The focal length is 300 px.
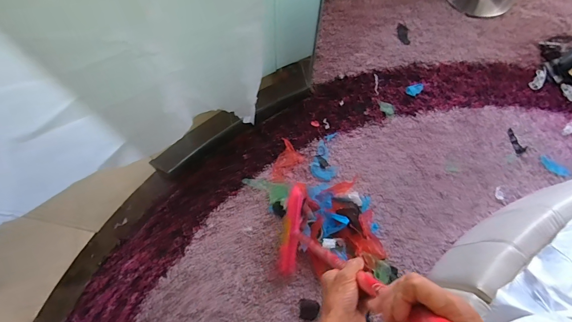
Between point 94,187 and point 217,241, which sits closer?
point 217,241

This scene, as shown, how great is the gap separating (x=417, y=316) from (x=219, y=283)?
99.4 cm

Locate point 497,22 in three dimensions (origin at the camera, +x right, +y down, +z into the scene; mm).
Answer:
(1105, -723, 1589)

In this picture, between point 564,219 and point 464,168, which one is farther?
point 464,168

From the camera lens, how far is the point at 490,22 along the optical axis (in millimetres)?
1582

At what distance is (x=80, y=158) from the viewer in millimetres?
687

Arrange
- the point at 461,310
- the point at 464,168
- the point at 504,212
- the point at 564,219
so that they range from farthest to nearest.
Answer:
the point at 464,168
the point at 504,212
the point at 564,219
the point at 461,310

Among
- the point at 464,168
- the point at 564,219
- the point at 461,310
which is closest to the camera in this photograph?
the point at 461,310

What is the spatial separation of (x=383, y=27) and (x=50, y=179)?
153.2 cm

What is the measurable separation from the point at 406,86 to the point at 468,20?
1.785ft

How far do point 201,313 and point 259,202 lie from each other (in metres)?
0.458

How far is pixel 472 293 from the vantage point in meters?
0.839

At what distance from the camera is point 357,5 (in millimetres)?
1598

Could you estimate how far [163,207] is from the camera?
3.991 ft

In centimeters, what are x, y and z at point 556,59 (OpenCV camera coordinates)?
(130.4, -48.8, 147.1)

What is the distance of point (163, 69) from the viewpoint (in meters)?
0.643

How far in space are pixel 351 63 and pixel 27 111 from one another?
4.218ft

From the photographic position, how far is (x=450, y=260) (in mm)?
1090

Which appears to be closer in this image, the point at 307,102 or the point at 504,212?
the point at 504,212

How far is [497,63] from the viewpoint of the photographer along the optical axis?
150.4 cm

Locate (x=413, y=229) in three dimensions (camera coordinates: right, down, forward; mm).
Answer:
(515, 276, 1231)

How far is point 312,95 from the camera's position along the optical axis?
1.405 m

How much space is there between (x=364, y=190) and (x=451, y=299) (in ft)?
3.373
